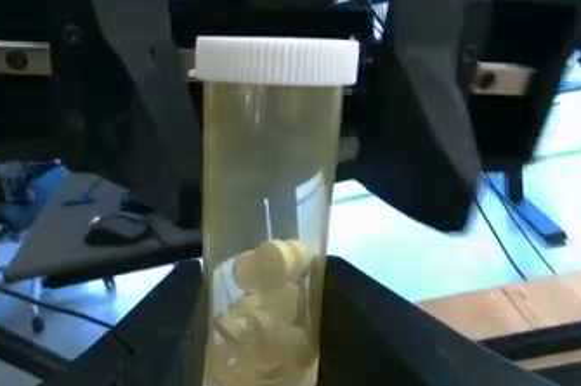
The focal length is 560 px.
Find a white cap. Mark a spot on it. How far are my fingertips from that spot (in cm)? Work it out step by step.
Where the fingertips would meet: pixel (265, 280), depth ≈ 10.9 cm
White cap: pixel (236, 61), depth ≈ 8.7 cm
Ahead = object depth − fingertip depth = 8.7 − 10.9 = -2.2 cm
Right of the fingertips ≈ -0.7 cm
Down from the fingertips ≈ -3.8 cm
Straight-line distance = √(ahead² + right² + down²) = √((-2.2)² + (-0.7)² + (-3.8)²) = 4.4 cm
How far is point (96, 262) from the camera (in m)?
0.893
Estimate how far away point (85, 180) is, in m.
1.252
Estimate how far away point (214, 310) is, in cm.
9.9
